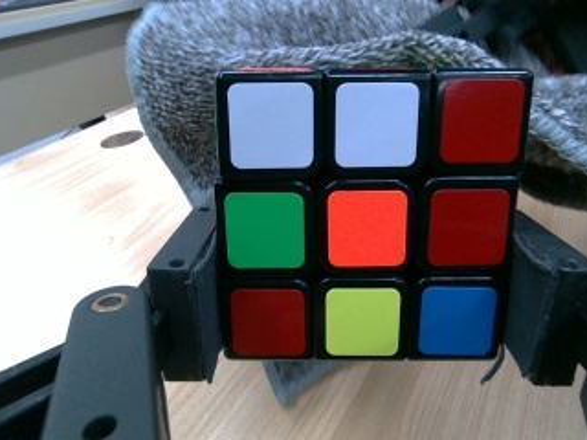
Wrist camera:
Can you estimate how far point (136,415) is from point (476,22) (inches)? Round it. Approximately 6in.
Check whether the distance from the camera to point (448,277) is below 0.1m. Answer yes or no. yes
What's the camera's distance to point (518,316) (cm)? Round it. Roughly 8cm.
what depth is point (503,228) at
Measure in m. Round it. I'd estimate 0.08m.
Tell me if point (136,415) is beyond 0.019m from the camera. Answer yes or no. yes
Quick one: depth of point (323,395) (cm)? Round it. Roughly 17cm.
